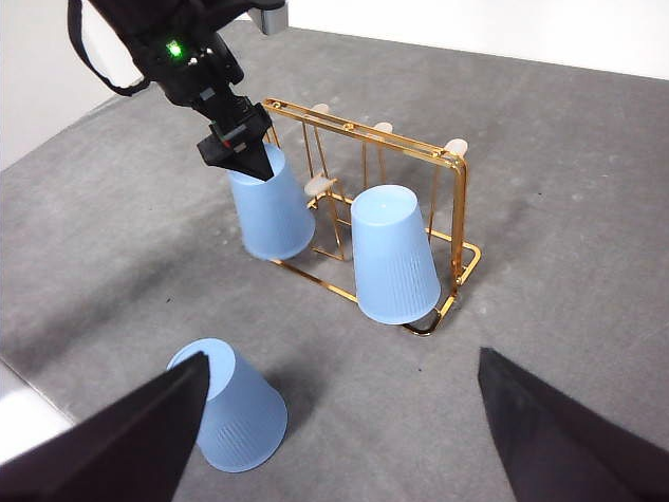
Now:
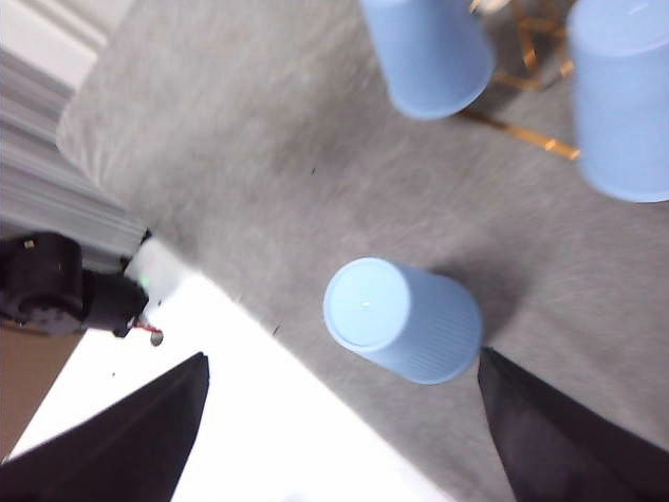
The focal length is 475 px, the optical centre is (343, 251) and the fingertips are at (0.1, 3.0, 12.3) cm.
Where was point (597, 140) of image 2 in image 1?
[363, 280]
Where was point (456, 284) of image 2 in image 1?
[272, 389]
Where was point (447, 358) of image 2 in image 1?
[257, 442]
